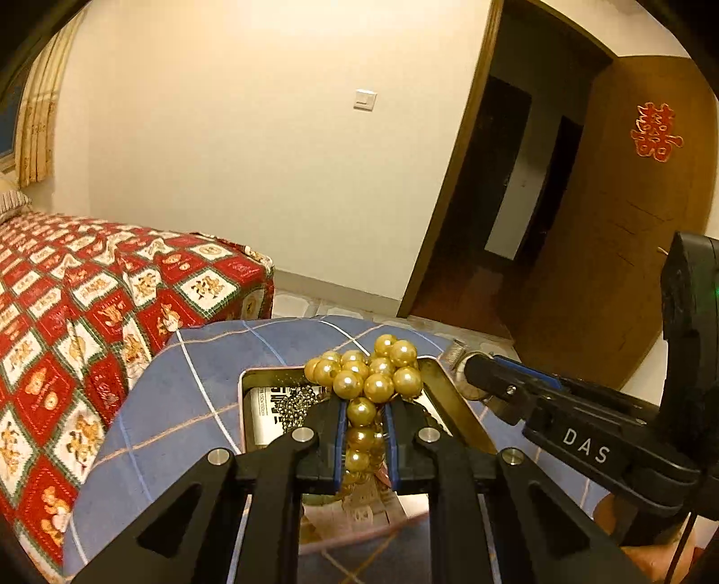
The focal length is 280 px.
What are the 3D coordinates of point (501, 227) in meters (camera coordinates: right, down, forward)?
(1.579, -0.934, 2.765)

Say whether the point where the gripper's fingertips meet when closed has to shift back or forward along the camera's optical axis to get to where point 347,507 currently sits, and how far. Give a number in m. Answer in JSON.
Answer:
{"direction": "forward", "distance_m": 0.047}

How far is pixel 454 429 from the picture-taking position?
0.25 metres

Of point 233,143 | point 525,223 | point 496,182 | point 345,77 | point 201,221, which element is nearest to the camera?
point 345,77

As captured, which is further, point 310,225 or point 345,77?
point 310,225

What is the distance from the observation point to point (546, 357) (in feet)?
4.16

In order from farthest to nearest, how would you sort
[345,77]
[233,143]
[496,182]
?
[496,182] > [233,143] > [345,77]

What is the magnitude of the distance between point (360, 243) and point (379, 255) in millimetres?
113

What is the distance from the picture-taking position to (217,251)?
1.589ft

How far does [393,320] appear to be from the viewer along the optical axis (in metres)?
1.52

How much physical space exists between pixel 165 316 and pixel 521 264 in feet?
11.41

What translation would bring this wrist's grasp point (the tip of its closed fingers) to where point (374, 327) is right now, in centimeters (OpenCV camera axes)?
(1.6, -1.1, 24.1)

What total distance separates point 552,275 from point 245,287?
5.369ft

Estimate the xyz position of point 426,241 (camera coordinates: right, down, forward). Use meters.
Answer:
(0.320, -0.339, 1.323)

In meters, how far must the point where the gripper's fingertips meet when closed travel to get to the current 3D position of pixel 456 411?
0.17

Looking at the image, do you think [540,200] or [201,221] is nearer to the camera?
[201,221]

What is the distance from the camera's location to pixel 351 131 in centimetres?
105.3

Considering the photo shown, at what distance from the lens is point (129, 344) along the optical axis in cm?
23.0

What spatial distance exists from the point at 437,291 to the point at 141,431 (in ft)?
6.50

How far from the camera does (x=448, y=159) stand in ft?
3.58

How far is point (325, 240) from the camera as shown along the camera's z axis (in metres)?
1.35

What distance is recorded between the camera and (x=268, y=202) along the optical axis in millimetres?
1245

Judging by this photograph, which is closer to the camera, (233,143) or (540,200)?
(233,143)

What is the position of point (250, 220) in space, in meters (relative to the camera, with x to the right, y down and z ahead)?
(-0.575, -0.462, 1.297)

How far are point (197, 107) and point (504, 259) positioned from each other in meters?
3.29

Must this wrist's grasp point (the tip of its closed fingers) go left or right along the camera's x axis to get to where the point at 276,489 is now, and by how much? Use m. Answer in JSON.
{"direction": "left", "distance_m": 0.020}

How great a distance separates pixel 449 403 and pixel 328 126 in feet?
4.04
